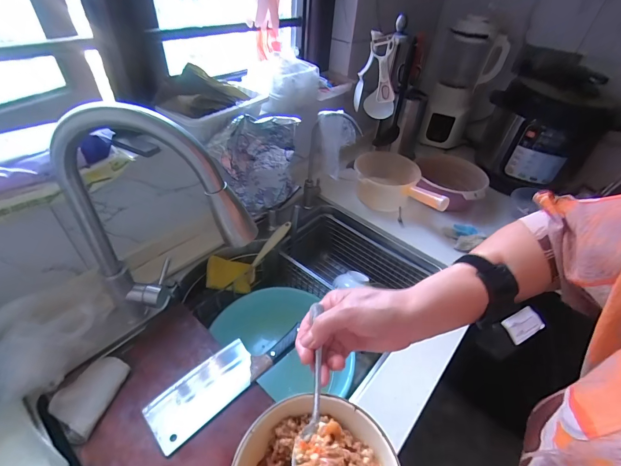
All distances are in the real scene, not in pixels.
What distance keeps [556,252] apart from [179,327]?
0.595m

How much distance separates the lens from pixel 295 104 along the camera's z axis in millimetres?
809

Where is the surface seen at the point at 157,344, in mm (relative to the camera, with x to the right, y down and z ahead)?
(-280, 203, 569)

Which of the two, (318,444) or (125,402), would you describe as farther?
(125,402)

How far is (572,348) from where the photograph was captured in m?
1.133

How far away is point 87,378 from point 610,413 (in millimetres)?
652

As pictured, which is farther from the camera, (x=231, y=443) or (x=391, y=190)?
(x=391, y=190)

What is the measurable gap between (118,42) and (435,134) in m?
1.055

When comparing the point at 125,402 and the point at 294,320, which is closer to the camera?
the point at 125,402

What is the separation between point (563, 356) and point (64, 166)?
5.055 ft

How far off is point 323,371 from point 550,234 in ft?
0.931

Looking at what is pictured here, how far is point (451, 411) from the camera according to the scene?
47.32 inches

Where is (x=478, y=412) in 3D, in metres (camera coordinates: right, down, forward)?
(0.639, 0.681, 1.188)

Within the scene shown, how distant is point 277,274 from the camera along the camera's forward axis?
85.9 centimetres

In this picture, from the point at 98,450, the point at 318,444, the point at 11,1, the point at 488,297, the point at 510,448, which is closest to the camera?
the point at 318,444

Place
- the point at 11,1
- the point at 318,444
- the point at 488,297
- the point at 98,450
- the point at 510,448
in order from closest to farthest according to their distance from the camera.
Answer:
the point at 318,444
the point at 488,297
the point at 98,450
the point at 11,1
the point at 510,448

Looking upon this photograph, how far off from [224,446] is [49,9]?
2.756ft

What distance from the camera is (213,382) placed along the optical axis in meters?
0.522

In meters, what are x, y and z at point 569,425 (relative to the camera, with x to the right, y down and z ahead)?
(0.208, 0.155, 0.251)

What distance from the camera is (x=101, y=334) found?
57.5 cm

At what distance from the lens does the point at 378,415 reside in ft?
1.666

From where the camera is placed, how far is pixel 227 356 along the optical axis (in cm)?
54.9

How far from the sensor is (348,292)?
32.3 centimetres
